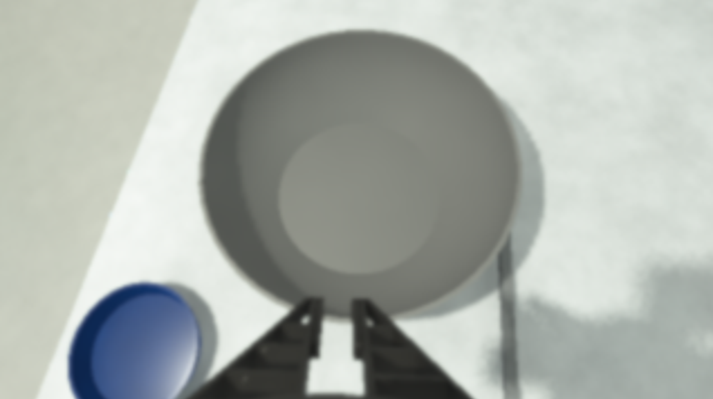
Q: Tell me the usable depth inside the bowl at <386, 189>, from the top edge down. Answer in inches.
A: 3.4 inches.
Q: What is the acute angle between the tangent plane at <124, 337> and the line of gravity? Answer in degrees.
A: 90°.
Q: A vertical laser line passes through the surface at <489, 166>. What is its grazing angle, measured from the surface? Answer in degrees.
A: 24°.
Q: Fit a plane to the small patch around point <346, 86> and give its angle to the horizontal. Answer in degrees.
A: 55°.
